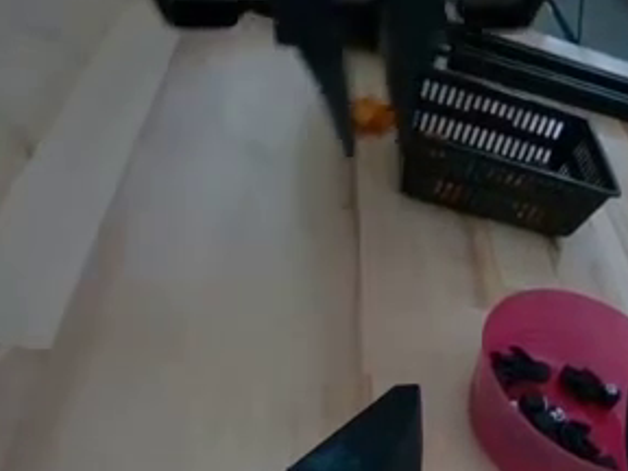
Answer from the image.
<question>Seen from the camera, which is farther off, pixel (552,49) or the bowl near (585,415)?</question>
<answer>Pixel (552,49)</answer>
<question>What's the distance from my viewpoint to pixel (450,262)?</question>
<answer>0.445 meters</answer>
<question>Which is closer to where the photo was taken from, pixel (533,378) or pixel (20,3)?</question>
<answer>Pixel (533,378)</answer>
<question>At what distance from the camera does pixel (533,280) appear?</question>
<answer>0.451 meters</answer>
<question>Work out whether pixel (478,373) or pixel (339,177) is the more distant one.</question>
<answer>Pixel (339,177)</answer>
